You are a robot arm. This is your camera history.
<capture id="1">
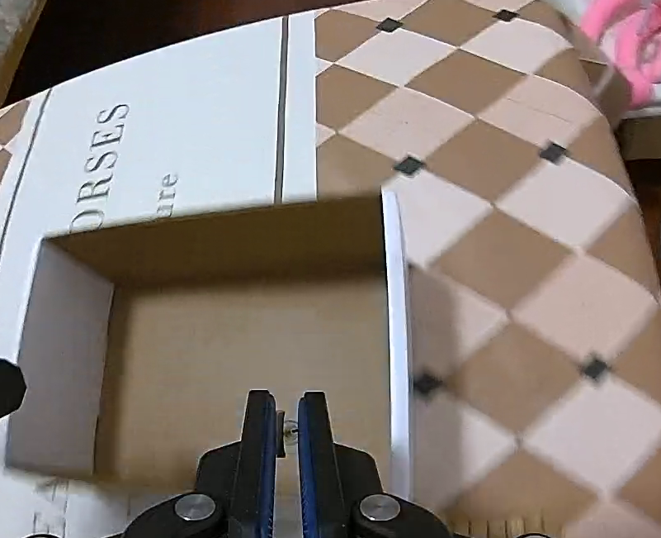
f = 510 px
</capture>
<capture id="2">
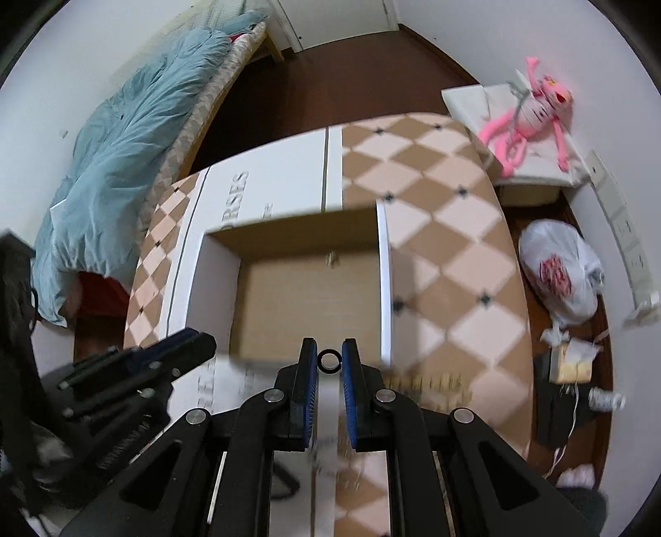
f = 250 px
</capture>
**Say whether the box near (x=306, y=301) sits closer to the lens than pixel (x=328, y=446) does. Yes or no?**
no

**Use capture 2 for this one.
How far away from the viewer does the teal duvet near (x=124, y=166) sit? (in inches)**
14.9 in from the camera.

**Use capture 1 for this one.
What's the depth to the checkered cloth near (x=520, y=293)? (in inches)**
It's 9.4 in away.

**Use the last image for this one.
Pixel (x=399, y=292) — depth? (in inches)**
That's 9.0 in.

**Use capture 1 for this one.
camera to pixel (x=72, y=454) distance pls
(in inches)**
The depth is 9.2 in.

